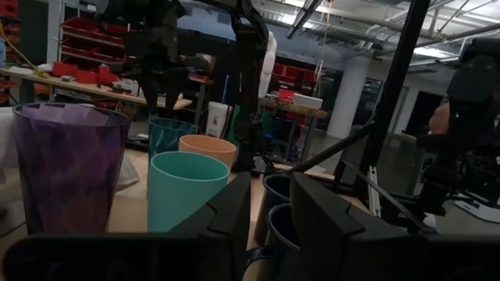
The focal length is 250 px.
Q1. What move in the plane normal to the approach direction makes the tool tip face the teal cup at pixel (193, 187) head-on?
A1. left by 6.1 centimeters, down by 5.7 centimeters

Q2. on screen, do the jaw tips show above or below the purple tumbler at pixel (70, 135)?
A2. below

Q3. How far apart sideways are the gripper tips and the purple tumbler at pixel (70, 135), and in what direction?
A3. left by 16.0 centimeters

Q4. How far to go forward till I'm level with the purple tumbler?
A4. 9.9 centimeters

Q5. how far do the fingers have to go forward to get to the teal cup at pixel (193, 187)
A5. 9.7 centimeters

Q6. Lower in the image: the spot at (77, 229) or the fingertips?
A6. the spot at (77, 229)

